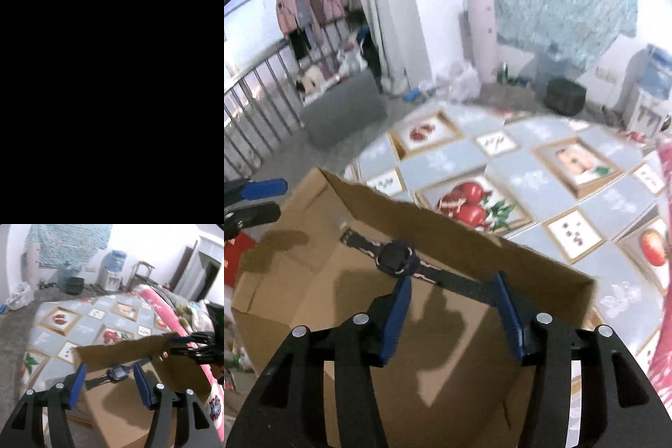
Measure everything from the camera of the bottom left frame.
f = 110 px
(1) The spot at (191, 290) or the watch near (117, 373), which one's closer?
Solution: The watch near (117, 373).
(2) Tell me how far it is between the spot at (191, 290) and the cardboard box near (125, 410).
Solution: 365.3 cm.
(3) Need the farther of the spot at (56, 322) and the cardboard box near (125, 410) from the camera.
Solution: The spot at (56, 322).
(4) Estimate the camera's range to the spot at (48, 281).
Solution: 140.3 cm.
